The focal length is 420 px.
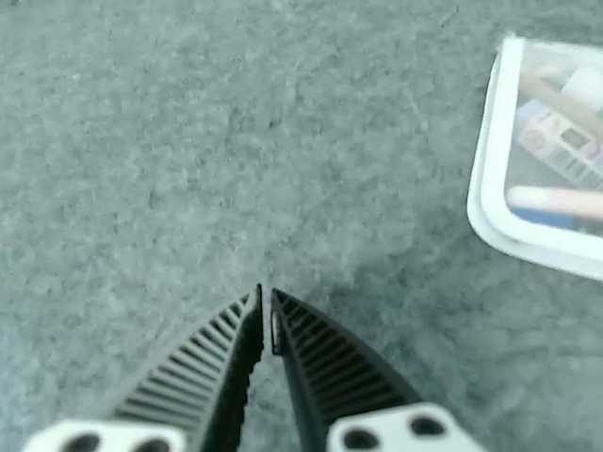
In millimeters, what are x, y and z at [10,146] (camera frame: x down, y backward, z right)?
(-52, -274, -187)

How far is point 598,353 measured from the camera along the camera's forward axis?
0.551 feet

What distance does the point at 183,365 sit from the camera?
94mm

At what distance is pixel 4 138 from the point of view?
0.28m

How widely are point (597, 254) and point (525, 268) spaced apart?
2.8 cm

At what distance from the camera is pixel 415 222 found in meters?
0.21

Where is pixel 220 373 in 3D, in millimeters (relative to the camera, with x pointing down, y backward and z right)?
(31, -91, -17)

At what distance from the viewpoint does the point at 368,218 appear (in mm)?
212

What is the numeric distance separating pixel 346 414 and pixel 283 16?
1.054ft

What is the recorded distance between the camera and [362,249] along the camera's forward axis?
8.03 inches

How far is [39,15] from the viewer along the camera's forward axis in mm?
353

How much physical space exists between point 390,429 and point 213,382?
37 mm

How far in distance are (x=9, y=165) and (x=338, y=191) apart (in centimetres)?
20.7

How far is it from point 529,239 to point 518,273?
0.02 metres

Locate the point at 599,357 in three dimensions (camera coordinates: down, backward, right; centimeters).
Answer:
(5.1, -16.7, 11.8)

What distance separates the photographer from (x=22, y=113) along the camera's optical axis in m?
0.29

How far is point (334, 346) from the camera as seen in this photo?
4.03 inches
